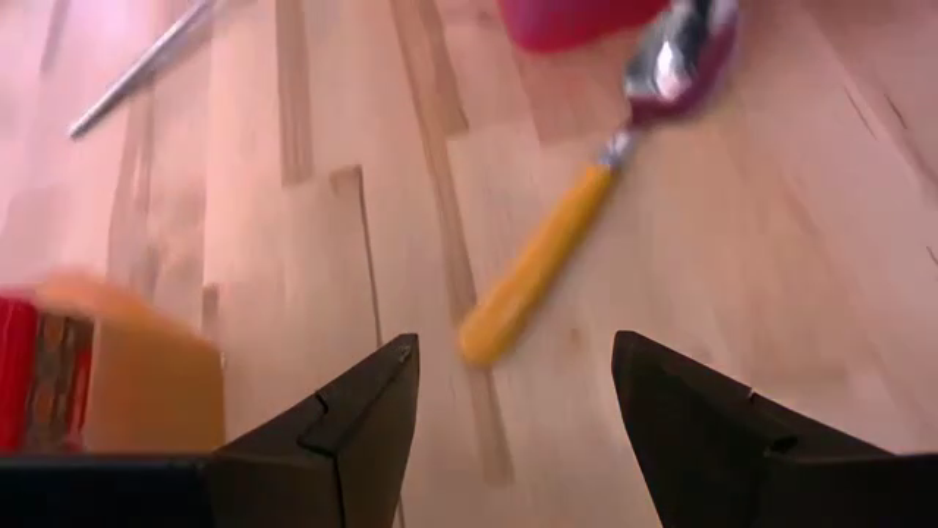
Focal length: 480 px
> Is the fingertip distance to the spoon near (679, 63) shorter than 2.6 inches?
nope
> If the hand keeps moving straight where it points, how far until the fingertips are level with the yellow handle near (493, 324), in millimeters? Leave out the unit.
72
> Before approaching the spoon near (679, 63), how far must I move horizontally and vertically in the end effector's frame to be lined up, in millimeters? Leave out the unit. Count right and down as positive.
(75, -68)
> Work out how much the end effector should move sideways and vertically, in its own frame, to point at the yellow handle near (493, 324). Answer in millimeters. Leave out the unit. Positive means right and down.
(-3, 29)
